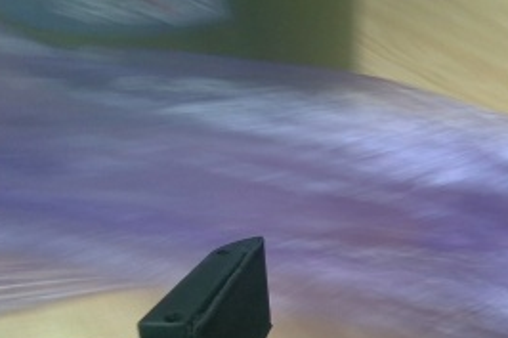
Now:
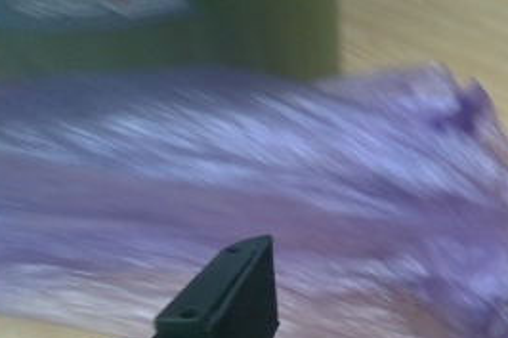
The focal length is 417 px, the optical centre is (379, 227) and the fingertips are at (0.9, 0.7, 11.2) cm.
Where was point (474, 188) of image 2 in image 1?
[494, 185]
